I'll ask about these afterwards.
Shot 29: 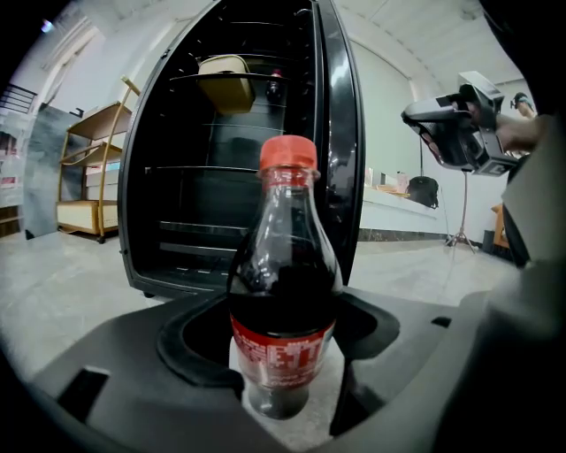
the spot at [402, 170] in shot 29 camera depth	1149 millimetres
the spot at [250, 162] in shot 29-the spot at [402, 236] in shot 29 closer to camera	The spot at [250, 162] in shot 29
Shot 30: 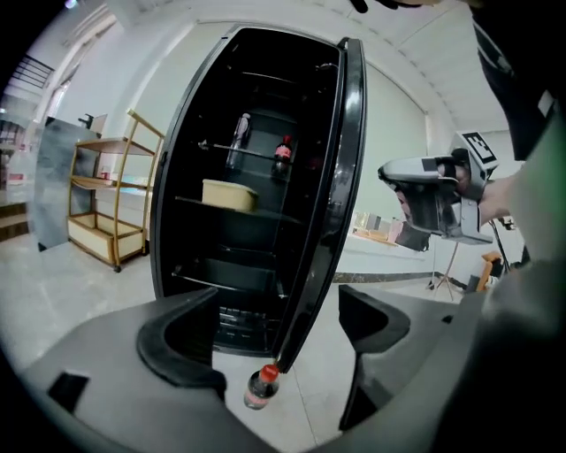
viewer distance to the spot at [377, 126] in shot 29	1012 millimetres
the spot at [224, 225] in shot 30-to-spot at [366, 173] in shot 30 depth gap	565 millimetres
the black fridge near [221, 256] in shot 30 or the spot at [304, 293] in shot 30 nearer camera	The spot at [304, 293] in shot 30
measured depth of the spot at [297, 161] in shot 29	92 millimetres
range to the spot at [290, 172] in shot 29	92 millimetres
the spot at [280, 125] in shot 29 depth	450 millimetres
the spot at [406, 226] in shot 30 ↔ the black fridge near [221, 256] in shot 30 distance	1777 millimetres
